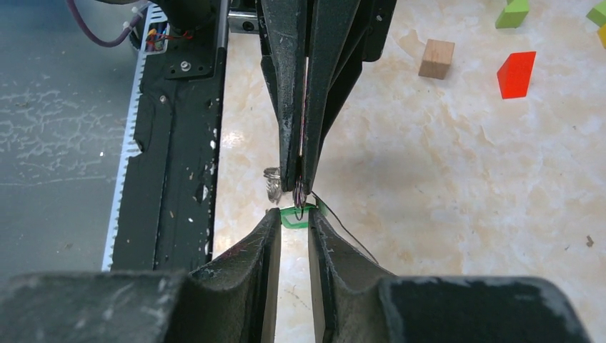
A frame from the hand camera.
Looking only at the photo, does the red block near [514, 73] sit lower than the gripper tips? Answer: nope
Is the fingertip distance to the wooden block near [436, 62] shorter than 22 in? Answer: yep
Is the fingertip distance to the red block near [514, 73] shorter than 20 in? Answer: yep
